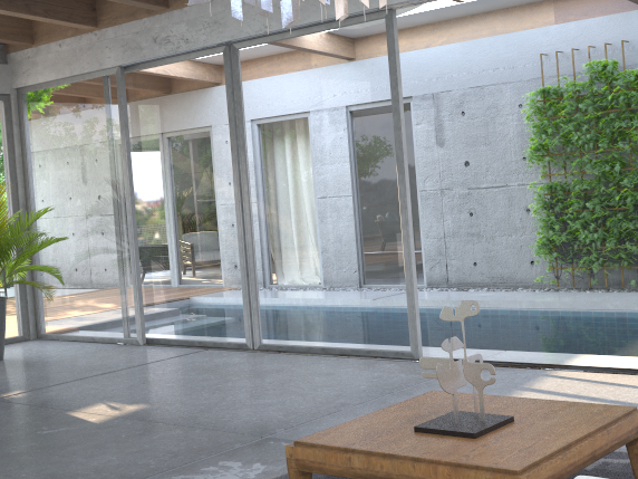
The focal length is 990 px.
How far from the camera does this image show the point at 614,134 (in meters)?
10.6

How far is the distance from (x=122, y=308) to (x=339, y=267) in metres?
2.86

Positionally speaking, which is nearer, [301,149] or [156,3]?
[301,149]

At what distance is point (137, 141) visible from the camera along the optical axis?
32.1 feet

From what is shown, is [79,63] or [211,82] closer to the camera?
[211,82]

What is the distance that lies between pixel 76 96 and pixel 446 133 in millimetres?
4565

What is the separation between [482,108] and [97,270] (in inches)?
194

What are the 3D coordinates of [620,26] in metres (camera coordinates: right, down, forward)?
(3.32, -2.34, 10.63)

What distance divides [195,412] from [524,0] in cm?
696

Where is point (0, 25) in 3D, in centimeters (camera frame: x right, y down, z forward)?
(-325, -219, 1025)

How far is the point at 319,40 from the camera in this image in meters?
8.12

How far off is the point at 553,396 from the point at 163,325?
4765mm

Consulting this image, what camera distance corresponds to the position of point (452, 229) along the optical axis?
12363 mm

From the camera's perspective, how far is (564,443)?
3.67 m

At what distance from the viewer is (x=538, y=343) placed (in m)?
8.33

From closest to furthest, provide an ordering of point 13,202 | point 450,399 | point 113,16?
point 450,399 < point 113,16 < point 13,202

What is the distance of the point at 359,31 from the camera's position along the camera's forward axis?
7.83 metres

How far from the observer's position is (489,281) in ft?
39.6

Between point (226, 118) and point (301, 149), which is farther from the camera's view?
point (226, 118)

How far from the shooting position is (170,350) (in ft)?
30.8

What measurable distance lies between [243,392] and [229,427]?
1024mm

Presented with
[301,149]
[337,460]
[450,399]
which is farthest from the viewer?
[301,149]

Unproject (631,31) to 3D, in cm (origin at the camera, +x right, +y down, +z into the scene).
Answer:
(342, -227, 1055)
